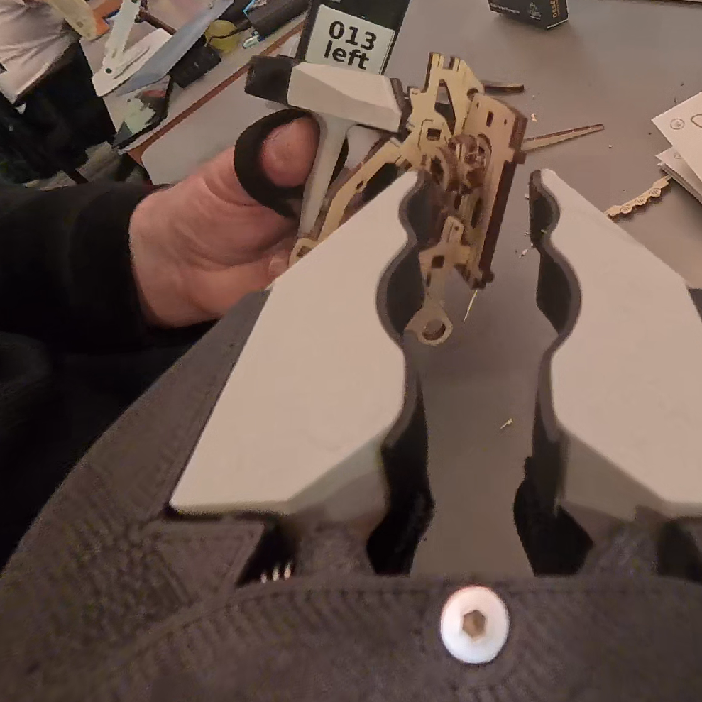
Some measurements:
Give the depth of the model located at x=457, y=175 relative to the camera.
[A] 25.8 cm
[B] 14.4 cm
[B]
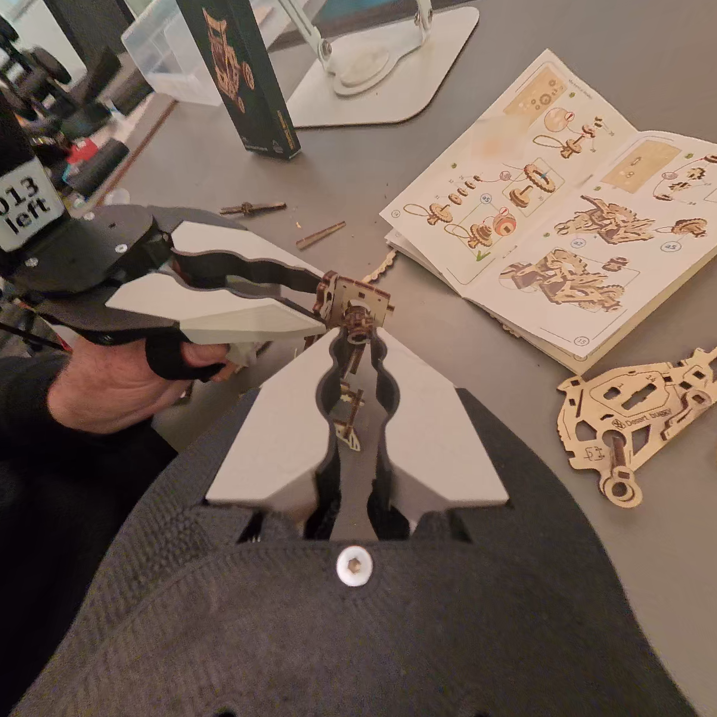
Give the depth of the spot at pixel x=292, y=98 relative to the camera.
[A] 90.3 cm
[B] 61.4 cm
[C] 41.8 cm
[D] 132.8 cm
[C]
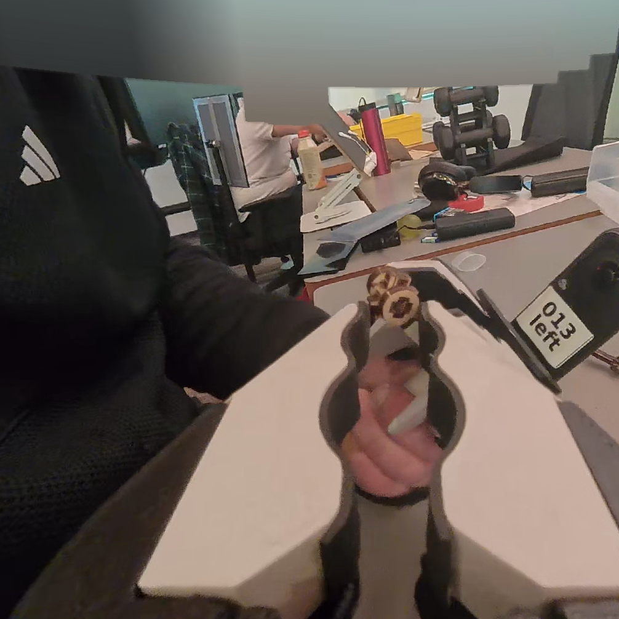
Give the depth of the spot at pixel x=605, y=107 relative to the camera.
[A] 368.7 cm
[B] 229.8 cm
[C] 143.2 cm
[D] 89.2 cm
[C]
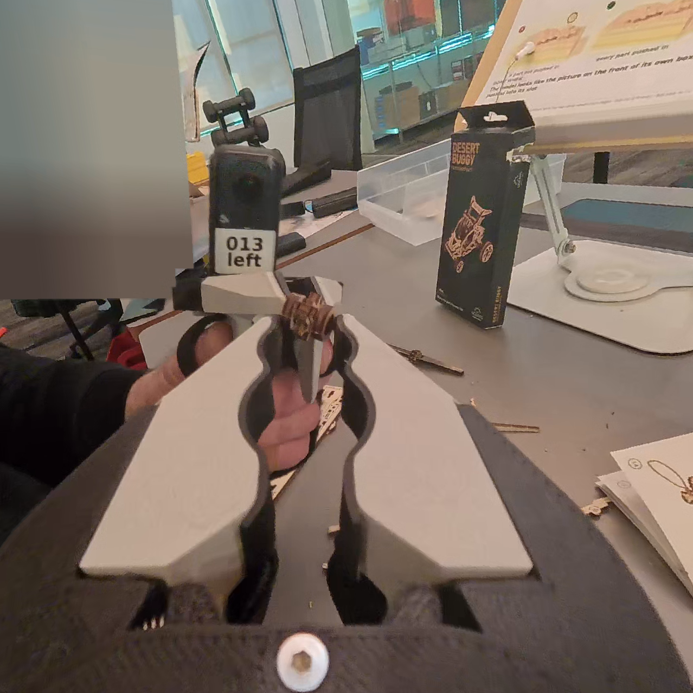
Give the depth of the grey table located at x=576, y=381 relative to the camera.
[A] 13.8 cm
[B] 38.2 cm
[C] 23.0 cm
[B]
